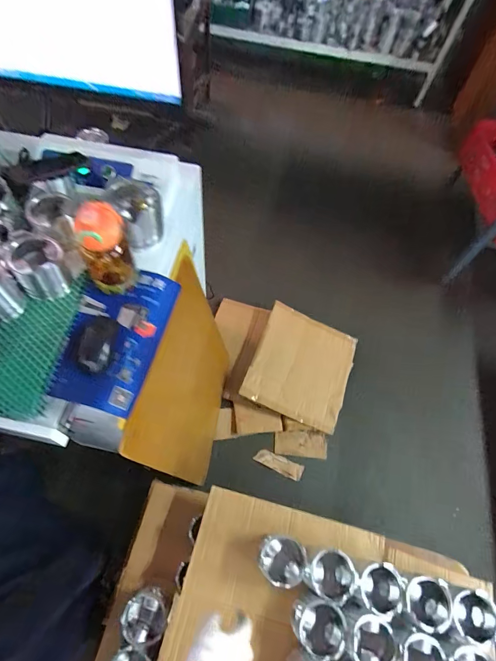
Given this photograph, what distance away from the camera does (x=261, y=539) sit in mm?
739

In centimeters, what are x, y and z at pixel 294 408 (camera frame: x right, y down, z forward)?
(18.1, 31.5, 131.5)

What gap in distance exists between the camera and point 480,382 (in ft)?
6.08

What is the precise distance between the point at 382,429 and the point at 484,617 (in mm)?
1174

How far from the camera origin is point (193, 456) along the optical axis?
4.216 ft

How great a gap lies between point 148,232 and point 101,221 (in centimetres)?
15.8

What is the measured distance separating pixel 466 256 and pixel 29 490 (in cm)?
208.0

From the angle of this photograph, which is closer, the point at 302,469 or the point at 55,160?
the point at 55,160

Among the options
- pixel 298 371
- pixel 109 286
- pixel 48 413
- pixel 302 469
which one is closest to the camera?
pixel 48 413

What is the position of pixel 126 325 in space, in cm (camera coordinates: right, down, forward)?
(-23.3, -0.6, 63.1)

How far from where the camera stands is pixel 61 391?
1.837 feet

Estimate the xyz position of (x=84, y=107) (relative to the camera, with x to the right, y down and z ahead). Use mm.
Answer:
(-483, -646, 1017)

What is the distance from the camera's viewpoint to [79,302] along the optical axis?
646 millimetres

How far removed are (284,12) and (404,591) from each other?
2.94m

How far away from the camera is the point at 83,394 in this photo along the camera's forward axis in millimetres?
560

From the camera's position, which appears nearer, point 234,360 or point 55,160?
point 55,160

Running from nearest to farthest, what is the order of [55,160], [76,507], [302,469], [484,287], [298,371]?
[55,160] < [76,507] < [302,469] < [298,371] < [484,287]

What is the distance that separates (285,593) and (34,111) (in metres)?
1.53

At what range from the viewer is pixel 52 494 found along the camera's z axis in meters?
1.01

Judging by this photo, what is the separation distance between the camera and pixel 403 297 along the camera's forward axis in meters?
2.00

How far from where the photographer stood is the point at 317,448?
1.31 meters

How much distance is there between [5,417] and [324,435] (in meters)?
1.09

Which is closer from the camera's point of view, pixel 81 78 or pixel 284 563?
pixel 81 78
